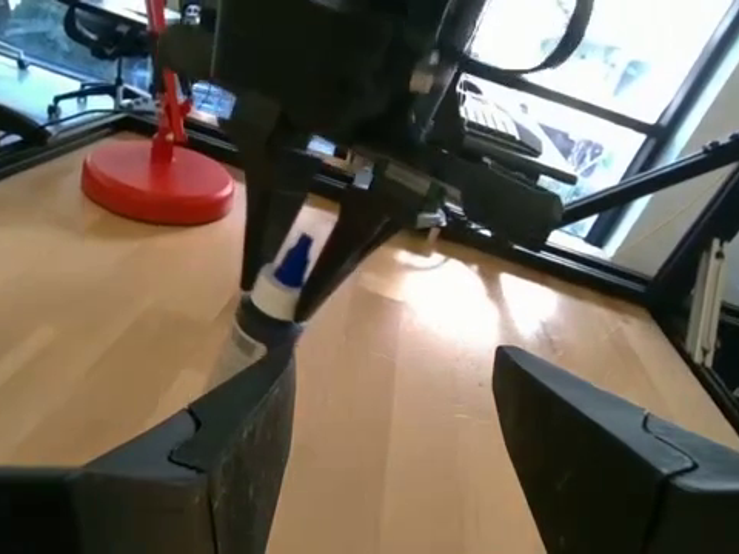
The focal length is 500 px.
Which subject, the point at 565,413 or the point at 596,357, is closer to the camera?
the point at 565,413

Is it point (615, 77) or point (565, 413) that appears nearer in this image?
point (565, 413)

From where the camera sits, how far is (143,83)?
309.9 centimetres

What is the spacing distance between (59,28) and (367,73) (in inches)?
151.49

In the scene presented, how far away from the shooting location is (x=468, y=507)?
299 millimetres

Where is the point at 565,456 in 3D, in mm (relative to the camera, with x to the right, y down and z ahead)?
(30, 28, 78)

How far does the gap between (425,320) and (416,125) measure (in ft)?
0.94

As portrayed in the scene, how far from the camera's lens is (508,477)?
1.083 feet

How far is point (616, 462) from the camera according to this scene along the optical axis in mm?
66

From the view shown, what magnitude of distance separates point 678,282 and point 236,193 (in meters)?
0.55

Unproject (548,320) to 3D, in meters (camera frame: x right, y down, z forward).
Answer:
(0.193, 0.047, 0.551)

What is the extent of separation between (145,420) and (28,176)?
0.32m

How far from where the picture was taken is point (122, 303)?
346mm

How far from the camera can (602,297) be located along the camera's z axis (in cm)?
66.1

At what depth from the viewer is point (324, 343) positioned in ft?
1.27

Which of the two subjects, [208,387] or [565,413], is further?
[208,387]

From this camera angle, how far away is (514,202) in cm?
18.2

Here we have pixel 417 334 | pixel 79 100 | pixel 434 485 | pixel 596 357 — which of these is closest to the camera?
pixel 434 485

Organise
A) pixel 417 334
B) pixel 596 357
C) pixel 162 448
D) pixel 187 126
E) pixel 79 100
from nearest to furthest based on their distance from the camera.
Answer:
pixel 162 448 → pixel 417 334 → pixel 596 357 → pixel 187 126 → pixel 79 100

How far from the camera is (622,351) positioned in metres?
0.54

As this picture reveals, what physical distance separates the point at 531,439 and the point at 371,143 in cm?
13.8

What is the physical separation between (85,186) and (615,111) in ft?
10.99

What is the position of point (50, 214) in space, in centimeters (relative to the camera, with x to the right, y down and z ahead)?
(-27.4, -5.4, 40.7)
